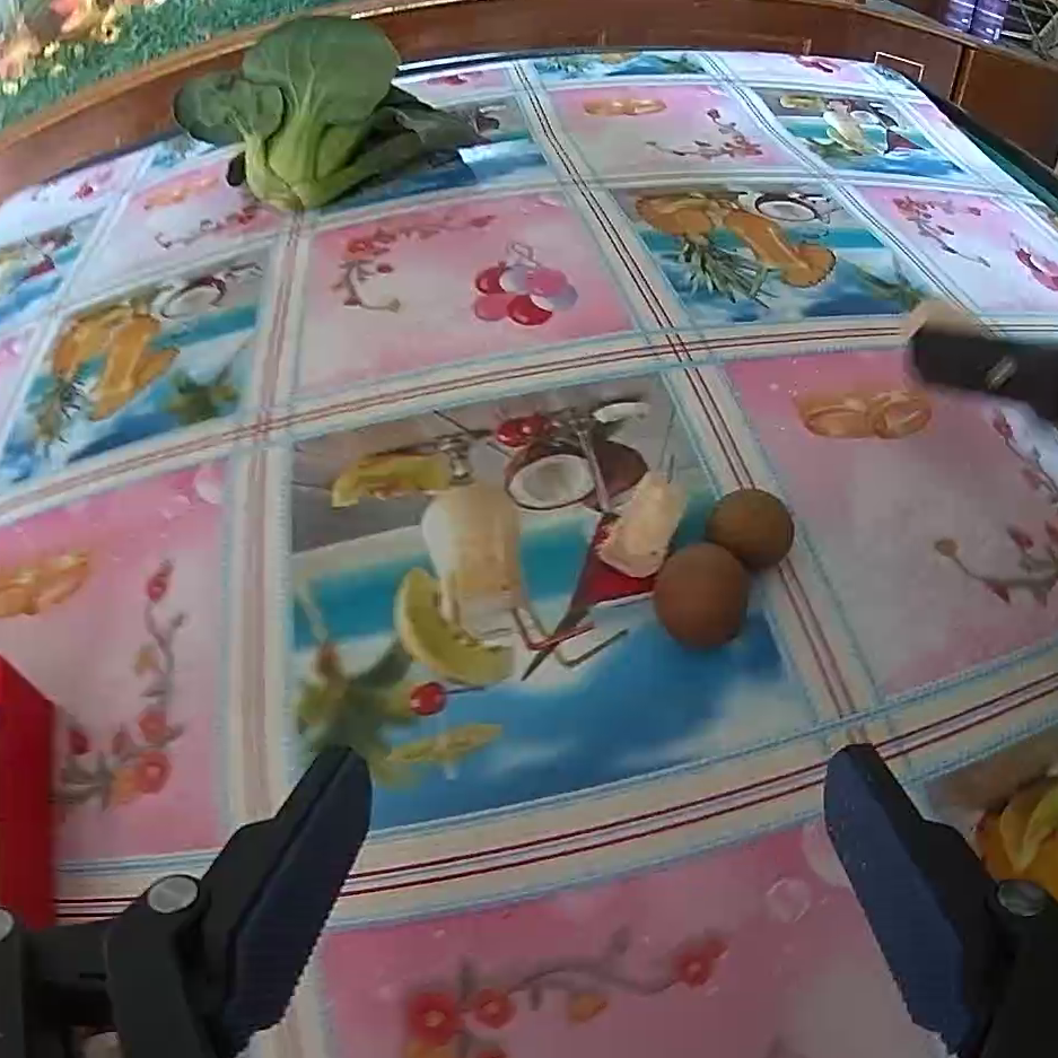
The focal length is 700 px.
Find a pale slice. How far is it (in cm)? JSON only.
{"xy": [646, 531], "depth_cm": 16.7}
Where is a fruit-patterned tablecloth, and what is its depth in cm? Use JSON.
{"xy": [828, 227], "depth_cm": 29.3}
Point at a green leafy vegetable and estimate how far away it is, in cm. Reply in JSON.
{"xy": [307, 114], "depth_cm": 26.0}
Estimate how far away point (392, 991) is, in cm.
12.3
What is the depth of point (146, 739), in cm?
15.1
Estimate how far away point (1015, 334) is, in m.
0.254
